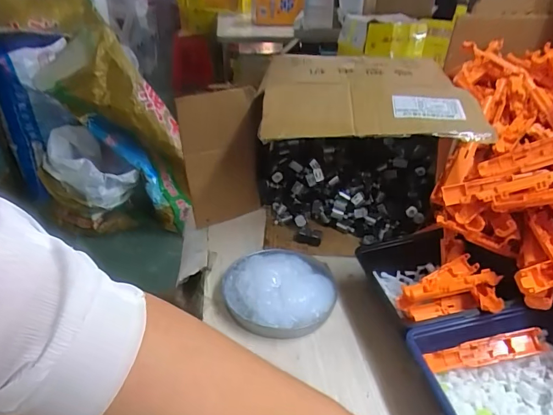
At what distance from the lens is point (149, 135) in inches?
66.81

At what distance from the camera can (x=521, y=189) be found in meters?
0.456

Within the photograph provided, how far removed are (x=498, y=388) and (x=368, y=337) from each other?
0.142 metres

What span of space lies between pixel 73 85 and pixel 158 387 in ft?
5.303

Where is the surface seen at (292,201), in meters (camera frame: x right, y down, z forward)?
(0.027, -0.011, 0.682)

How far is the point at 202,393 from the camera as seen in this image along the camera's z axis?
17.5 cm

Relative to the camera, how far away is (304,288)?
1.668 feet

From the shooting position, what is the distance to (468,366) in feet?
1.327

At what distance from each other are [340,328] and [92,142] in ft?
5.259

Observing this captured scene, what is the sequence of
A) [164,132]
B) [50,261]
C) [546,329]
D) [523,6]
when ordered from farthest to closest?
[164,132] > [523,6] > [546,329] > [50,261]

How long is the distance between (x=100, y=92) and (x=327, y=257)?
4.036 ft

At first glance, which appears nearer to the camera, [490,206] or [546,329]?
[546,329]

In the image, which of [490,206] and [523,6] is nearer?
[490,206]

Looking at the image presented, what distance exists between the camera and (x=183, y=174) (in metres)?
1.779

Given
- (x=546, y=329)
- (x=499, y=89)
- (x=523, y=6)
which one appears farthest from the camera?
(x=523, y=6)

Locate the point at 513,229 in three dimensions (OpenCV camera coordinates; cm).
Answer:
(26.8, 2.5, 46.0)

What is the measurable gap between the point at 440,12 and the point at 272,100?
2.024m

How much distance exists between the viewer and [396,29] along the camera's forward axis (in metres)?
1.587

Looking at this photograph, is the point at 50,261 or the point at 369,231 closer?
the point at 50,261

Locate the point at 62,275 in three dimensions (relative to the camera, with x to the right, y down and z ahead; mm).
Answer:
(-88, 28, 167)

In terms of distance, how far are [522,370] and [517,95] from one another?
0.377 m

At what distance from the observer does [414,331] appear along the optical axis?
0.410 m

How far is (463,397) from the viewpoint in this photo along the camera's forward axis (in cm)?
37.9
